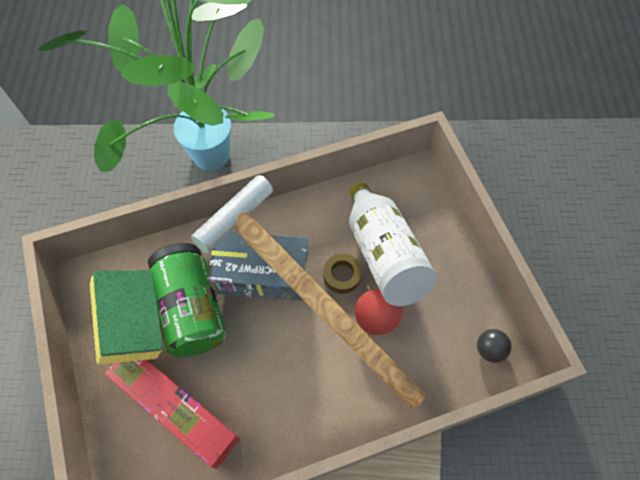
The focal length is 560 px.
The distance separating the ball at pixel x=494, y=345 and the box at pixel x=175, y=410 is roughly 39.6cm.
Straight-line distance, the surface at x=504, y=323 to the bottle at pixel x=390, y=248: 20.2cm.
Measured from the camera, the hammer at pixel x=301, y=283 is 65.9cm away.
